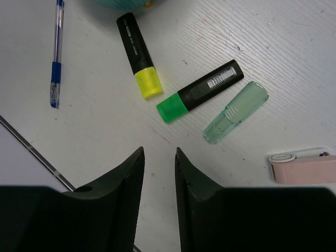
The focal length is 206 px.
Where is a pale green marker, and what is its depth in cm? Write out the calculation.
Location: (236, 111)
Edge pixels: (207, 141), (262, 86)
Size in the image = sqrt((262 - 207)^2 + (141 - 86)^2) = 78 px
True size: about 8.6 cm
Distance = focal length * true size / size in the image = 206 * 8.6 / 78 = 22.7 cm
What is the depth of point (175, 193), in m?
0.274
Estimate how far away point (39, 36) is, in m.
0.301
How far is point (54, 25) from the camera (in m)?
0.291
